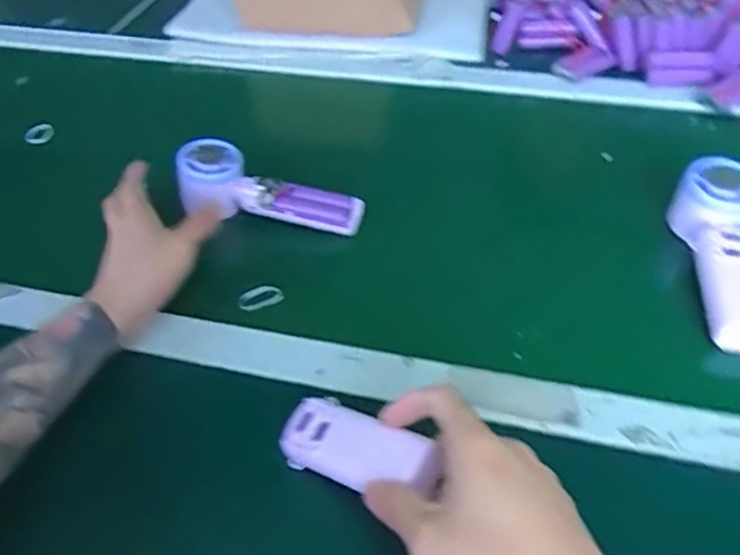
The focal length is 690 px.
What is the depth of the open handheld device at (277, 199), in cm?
62.0
